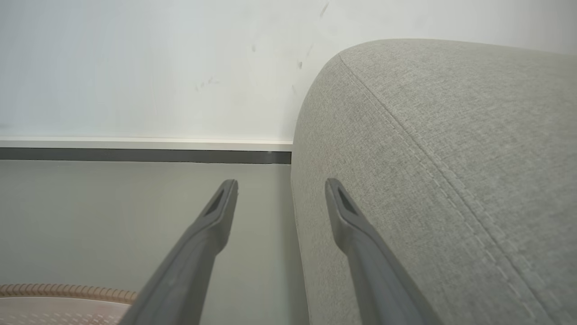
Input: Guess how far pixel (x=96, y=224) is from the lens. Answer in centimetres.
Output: 41.2
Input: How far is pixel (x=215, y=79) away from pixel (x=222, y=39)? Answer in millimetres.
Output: 73
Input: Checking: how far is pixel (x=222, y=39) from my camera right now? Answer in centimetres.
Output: 38.5
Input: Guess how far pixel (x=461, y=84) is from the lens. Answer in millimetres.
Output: 145
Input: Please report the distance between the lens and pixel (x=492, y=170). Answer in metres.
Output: 0.098
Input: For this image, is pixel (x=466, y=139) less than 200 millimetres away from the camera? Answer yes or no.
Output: Yes
